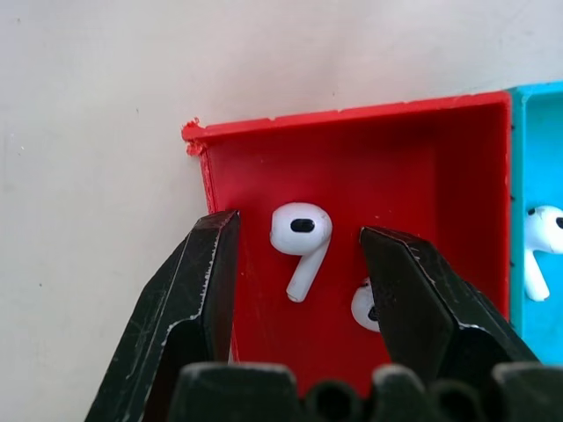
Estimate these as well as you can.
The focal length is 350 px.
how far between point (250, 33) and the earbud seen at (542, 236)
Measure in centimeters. About 10.8 centimeters.
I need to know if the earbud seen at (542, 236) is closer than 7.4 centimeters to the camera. no
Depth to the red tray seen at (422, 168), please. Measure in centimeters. Close to 10.6 centimeters.
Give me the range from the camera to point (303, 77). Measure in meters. It's roughly 0.108 meters from the lens.
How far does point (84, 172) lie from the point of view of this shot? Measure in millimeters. Close to 114 millimeters.
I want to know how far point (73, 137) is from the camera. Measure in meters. Depth: 0.112 meters.
